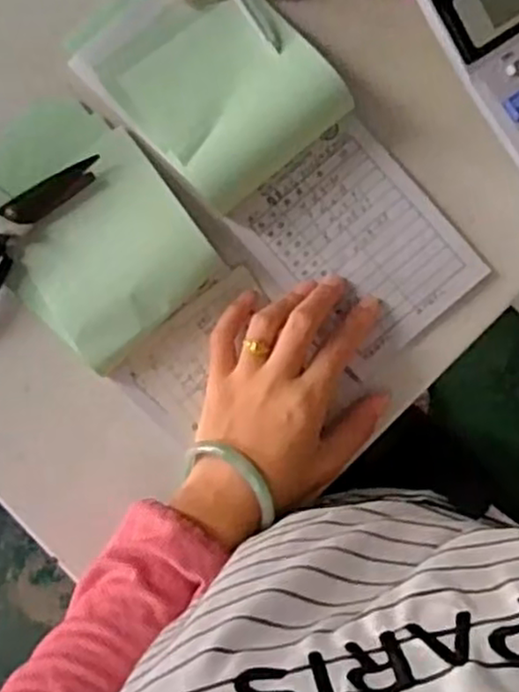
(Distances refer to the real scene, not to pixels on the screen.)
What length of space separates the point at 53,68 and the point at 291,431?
11.07 inches

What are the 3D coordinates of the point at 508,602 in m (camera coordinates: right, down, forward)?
(0.079, 0.081, 0.233)

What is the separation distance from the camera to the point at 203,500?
0.409m

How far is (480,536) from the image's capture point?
294 mm

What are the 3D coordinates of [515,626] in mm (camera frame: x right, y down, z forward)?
(78, 85, 223)

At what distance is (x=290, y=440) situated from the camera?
0.402 meters

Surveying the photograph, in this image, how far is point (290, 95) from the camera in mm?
414

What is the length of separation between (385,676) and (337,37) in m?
0.374

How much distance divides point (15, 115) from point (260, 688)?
38.3 cm

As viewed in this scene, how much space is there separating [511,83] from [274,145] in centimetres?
14.2

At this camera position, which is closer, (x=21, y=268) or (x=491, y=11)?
(x=491, y=11)

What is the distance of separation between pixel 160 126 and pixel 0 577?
1154 mm

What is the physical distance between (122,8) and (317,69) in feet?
0.459

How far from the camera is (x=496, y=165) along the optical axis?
439 mm

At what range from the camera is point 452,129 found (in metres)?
0.440

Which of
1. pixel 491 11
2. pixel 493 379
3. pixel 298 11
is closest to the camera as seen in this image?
pixel 491 11

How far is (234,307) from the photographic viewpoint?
434 mm

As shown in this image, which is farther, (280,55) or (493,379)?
(493,379)

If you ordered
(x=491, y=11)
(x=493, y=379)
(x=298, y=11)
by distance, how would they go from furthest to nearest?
(x=493, y=379), (x=298, y=11), (x=491, y=11)

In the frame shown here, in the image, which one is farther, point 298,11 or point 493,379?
point 493,379

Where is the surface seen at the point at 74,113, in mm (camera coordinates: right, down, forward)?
(-121, -153, 447)

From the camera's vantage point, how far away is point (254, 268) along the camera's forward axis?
0.447m

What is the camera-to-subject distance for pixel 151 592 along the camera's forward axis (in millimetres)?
383
